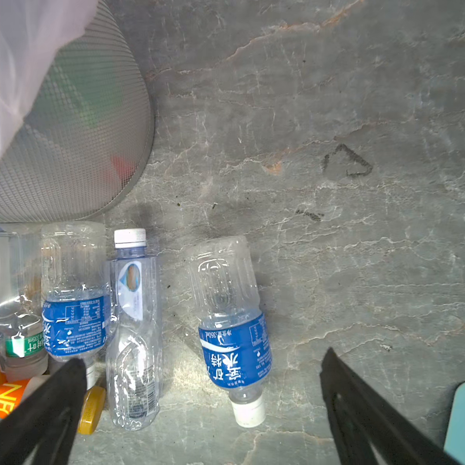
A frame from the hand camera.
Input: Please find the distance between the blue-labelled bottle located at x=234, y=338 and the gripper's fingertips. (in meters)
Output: I estimate 0.141 m.
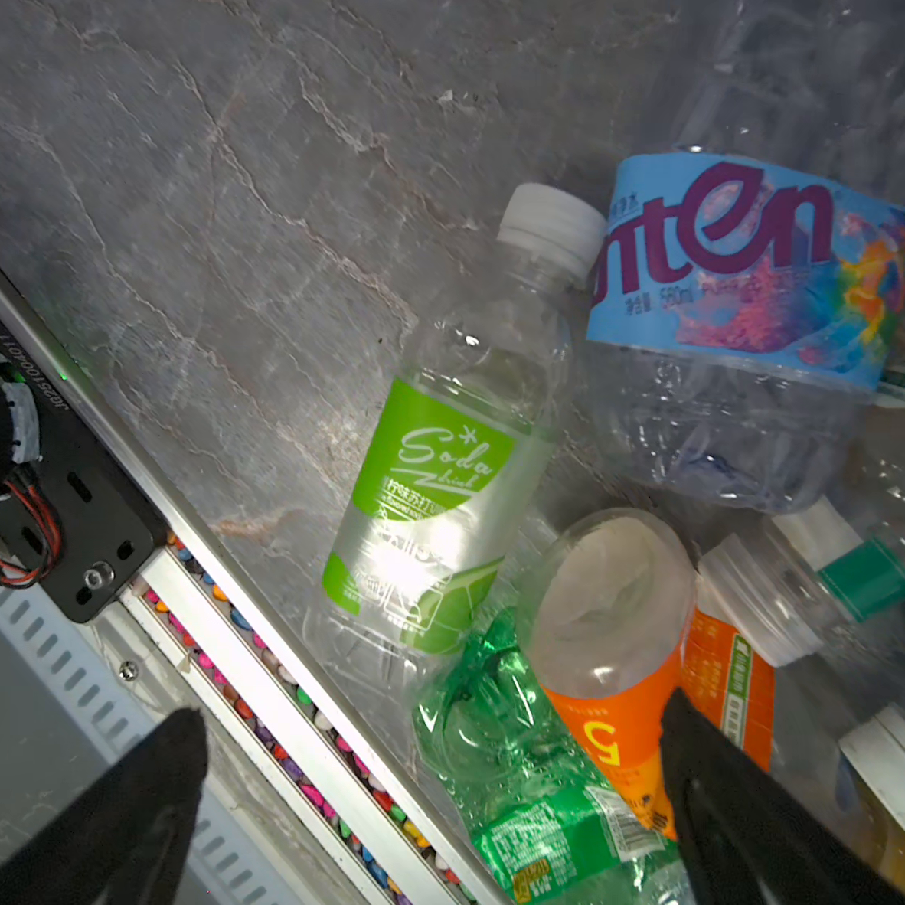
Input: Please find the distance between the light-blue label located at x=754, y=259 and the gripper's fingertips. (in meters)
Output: I estimate 0.138 m.
